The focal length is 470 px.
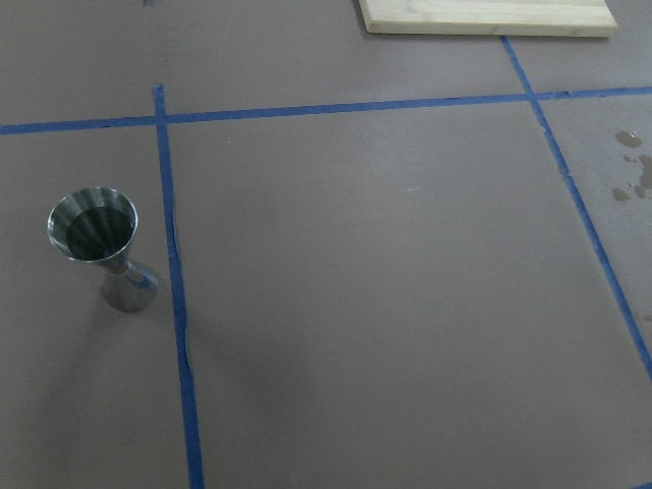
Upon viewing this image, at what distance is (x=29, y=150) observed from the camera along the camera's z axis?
1.337 feet

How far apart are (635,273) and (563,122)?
0.182 m

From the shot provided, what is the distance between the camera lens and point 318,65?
0.501m

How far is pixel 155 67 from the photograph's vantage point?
1.522ft

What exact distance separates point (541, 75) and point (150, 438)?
551mm

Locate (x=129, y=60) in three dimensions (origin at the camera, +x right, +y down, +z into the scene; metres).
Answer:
(-0.192, -0.182, 0.462)

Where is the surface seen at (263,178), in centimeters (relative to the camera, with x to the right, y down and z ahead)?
(-5.8, -6.3, 43.6)

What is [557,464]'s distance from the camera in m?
0.380

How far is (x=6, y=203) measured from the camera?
1.266ft

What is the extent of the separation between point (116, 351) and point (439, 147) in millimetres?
353

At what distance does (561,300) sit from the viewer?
0.440 meters

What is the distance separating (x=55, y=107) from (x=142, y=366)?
0.252 metres

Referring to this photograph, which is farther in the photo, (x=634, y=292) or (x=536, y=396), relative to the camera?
(x=634, y=292)

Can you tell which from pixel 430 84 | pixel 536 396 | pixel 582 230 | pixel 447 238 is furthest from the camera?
pixel 430 84

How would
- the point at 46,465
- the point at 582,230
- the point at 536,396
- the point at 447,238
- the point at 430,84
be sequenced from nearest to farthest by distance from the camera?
1. the point at 46,465
2. the point at 536,396
3. the point at 447,238
4. the point at 582,230
5. the point at 430,84

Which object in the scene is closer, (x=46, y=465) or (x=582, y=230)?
(x=46, y=465)

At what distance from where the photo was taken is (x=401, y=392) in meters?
0.381

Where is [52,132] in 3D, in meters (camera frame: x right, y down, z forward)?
(-0.242, -0.101, 0.418)

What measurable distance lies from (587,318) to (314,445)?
0.276m

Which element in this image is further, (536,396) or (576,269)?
(576,269)

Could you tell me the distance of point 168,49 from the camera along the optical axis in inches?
18.72

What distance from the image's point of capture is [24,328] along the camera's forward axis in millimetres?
351

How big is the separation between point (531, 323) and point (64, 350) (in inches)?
15.16
